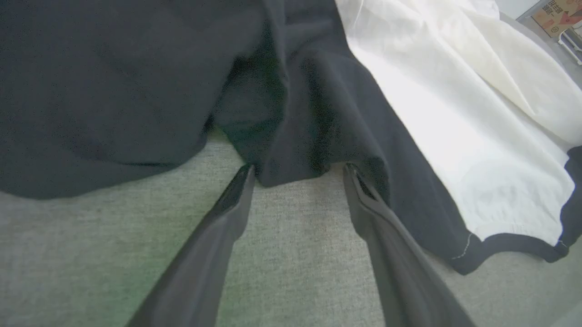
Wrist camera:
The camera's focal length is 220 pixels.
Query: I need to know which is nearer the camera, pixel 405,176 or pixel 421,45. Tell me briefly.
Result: Pixel 405,176, I think.
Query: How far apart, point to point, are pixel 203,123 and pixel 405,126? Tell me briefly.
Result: Estimated: 146 millimetres.
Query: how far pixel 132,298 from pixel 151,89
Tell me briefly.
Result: 100 millimetres
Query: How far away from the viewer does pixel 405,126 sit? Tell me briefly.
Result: It's about 172 millimetres away.
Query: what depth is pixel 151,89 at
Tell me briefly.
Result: About 117 millimetres from the camera.
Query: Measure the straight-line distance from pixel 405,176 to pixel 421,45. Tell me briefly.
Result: Roughly 119 millimetres.
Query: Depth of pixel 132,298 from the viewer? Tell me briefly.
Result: Looks like 94 millimetres.
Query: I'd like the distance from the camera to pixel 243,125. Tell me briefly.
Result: It's about 130 millimetres away.
